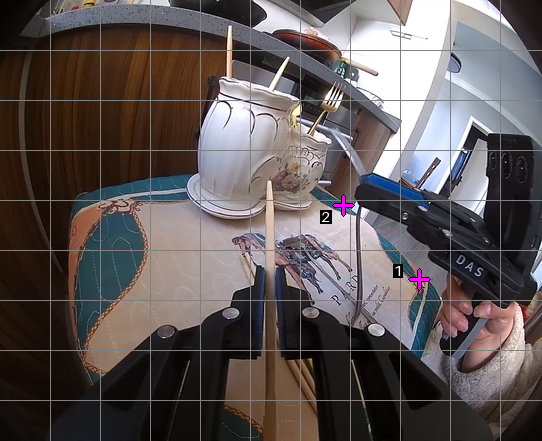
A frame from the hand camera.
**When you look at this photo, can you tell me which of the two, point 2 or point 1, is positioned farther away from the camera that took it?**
point 2

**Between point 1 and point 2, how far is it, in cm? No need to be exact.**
21

